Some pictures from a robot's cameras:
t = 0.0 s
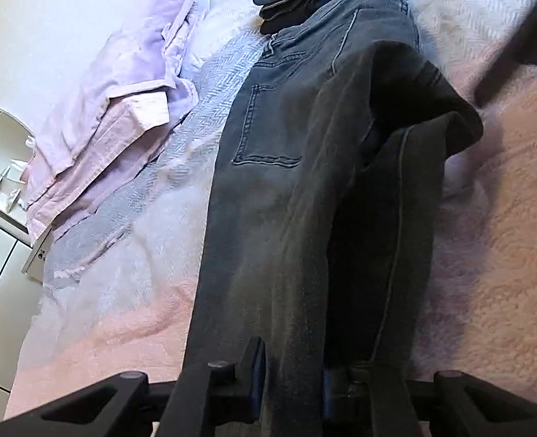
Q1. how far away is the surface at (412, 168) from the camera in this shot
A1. 6 inches.

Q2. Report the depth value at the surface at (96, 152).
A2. It's 33 inches away.

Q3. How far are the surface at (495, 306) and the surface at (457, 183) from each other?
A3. roughly 3 inches

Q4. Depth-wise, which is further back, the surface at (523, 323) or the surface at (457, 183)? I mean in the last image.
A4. The surface at (457, 183), it's more distant.

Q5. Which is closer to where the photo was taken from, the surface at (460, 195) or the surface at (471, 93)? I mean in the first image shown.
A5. That would be the surface at (460, 195).

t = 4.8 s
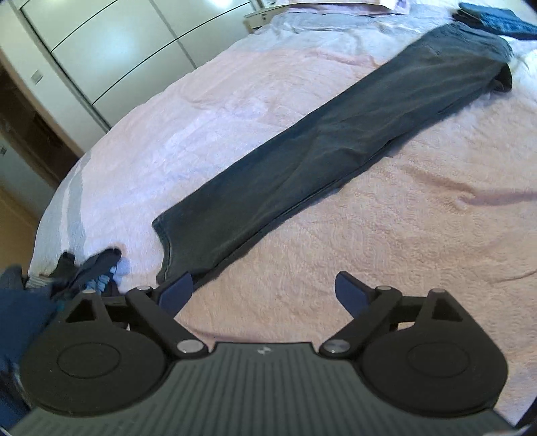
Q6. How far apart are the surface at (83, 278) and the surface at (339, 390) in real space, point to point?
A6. Straight line: 17 inches.

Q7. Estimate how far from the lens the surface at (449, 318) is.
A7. 3 inches.

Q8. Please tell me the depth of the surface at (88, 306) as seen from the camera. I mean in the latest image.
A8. It's about 3 inches away.

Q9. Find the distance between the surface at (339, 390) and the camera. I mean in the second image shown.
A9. Somewhere near 2 inches.

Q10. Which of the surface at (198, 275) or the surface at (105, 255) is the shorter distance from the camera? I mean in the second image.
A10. Looks like the surface at (198, 275).

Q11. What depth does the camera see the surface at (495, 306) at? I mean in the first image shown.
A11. It's about 6 inches away.

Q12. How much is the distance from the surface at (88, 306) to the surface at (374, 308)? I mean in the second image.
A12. 4 inches or so.

